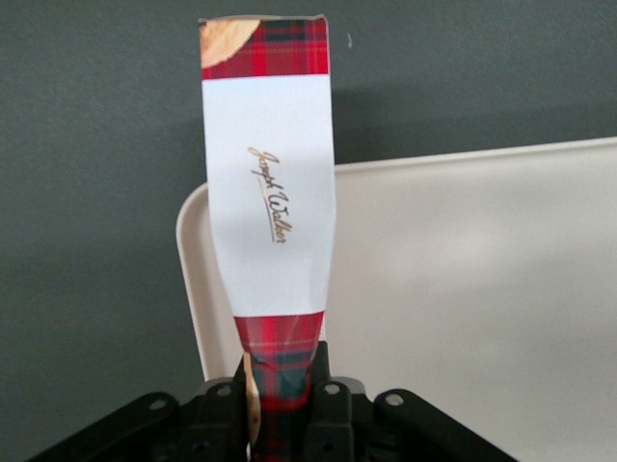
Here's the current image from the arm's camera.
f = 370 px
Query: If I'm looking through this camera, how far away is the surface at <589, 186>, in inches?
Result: 8.4 in
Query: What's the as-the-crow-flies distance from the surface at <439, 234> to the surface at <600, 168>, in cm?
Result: 9.7 cm
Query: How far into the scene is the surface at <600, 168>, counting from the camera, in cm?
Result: 21.1 cm
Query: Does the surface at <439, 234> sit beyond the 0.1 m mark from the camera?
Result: yes
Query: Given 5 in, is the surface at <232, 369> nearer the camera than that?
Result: no
